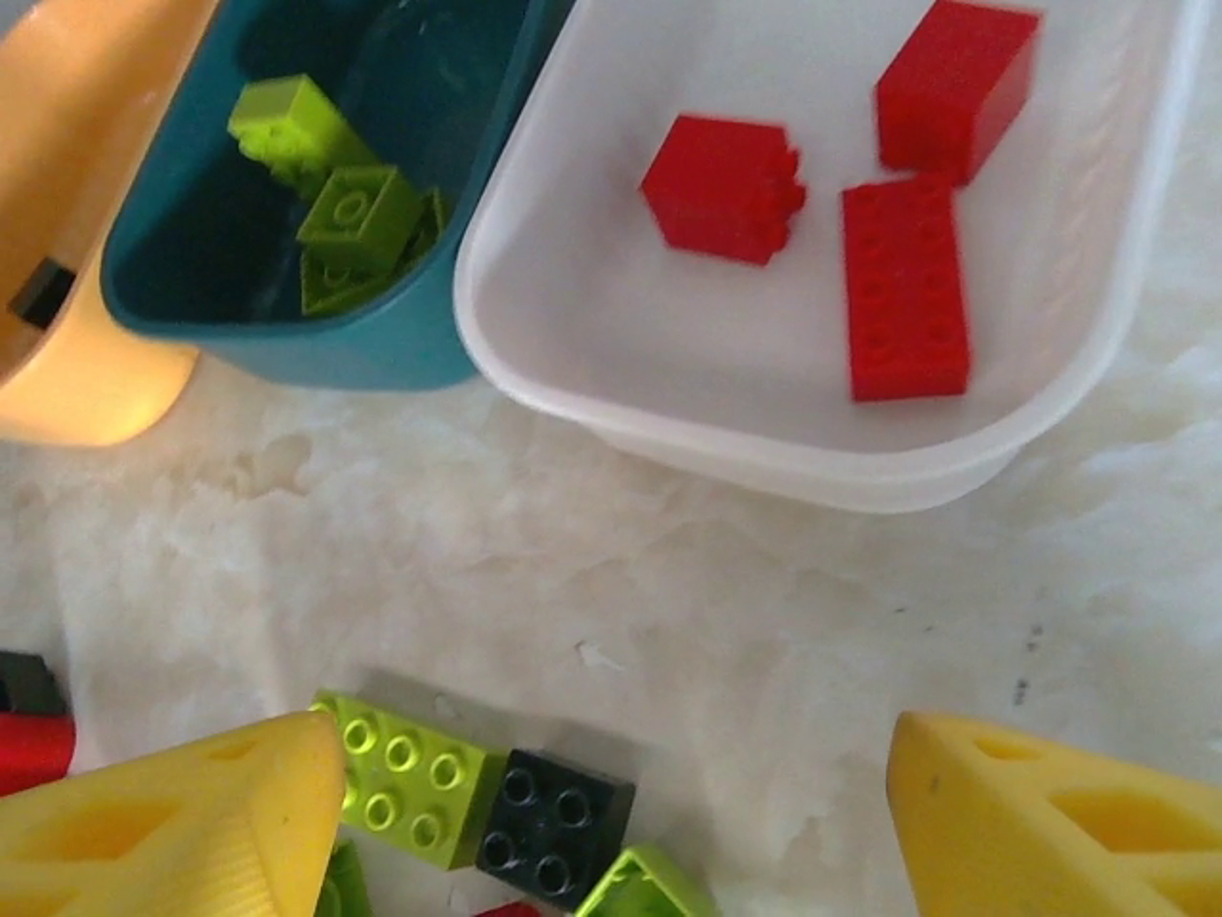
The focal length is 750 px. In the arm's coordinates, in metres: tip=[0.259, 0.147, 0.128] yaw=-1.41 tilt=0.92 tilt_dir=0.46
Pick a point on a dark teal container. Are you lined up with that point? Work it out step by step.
Dark teal container: pixel (430, 77)
Going straight down, the gripper lands at: (780, 773)
Error right in the image ~ -0.131 m
Error up in the image ~ 0.304 m
Image right, in the arm's axes = (cos(yaw), sin(yaw)) = (cos(-1.41), sin(-1.41)) = (0.160, -0.987)
Image up, in the arm's axes = (-sin(yaw), cos(yaw)) = (0.987, 0.160)
Move = error right * image right + error up * image up = -0.131 * (0.160, -0.987) + 0.304 * (0.987, 0.160) = (0.279, 0.178) m
New position = tip + move = (0.259, 0.147) + (0.279, 0.178) = (0.538, 0.325) m
Length of the move = sqrt(0.279**2 + 0.178**2) = 0.331 m
Lined up (within 0.02 m)? 0.331 >= 0.02, so no
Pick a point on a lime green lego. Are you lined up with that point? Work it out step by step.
Lime green lego: pixel (422, 784)
Going straight down, the gripper lands at: (780, 773)
Error right in the image ~ -0.096 m
Error up in the image ~ -0.002 m
Image right, in the arm's axes = (cos(yaw), sin(yaw)) = (cos(-1.41), sin(-1.41)) = (0.160, -0.987)
Image up, in the arm's axes = (-sin(yaw), cos(yaw)) = (0.987, 0.160)
Move = error right * image right + error up * image up = -0.096 * (0.160, -0.987) + (-0.002) * (0.987, 0.160) = (-0.017, 0.094) m
New position = tip + move = (0.259, 0.147) + (-0.017, 0.094) = (0.242, 0.241) m
Length of the move = sqrt((-0.017)**2 + 0.094**2) = 0.096 m
Lined up (within 0.02 m)? 0.096 >= 0.02, so no
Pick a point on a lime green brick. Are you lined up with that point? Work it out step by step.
Lime green brick: pixel (358, 228)
Going straight down, the gripper lands at: (780, 773)
Error right in the image ~ -0.123 m
Error up in the image ~ 0.179 m
Image right, in the arm's axes = (cos(yaw), sin(yaw)) = (cos(-1.41), sin(-1.41)) = (0.160, -0.987)
Image up, in the arm's axes = (-sin(yaw), cos(yaw)) = (0.987, 0.160)
Move = error right * image right + error up * image up = -0.123 * (0.160, -0.987) + 0.179 * (0.987, 0.160) = (0.157, 0.150) m
New position = tip + move = (0.259, 0.147) + (0.157, 0.150) = (0.416, 0.297) m
Length of the move = sqrt(0.157**2 + 0.150**2) = 0.217 m
Lined up (within 0.02 m)? 0.217 >= 0.02, so no
